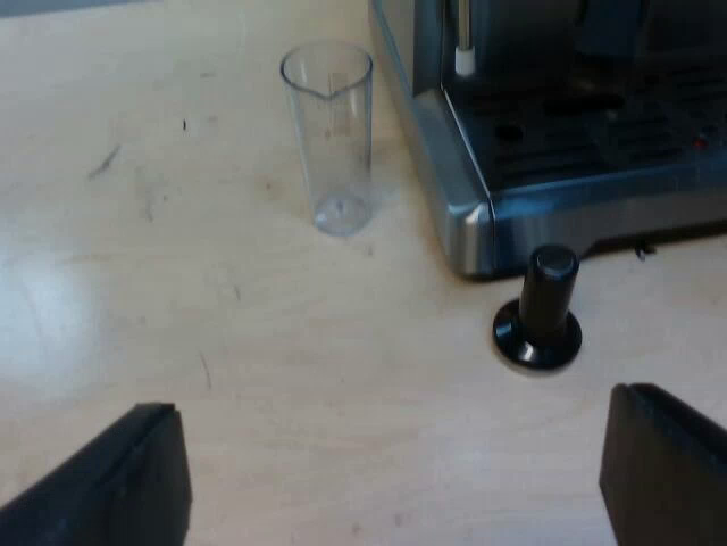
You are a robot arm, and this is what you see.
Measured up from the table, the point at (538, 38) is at 3 inches.
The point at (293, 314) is 0 inches above the table.
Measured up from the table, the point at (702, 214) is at 1 inch.
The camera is 13 inches above the table.
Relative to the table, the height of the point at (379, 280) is 0 inches.
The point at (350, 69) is 4 inches above the table.
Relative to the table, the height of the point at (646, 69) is 2 inches.
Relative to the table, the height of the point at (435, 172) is 2 inches.
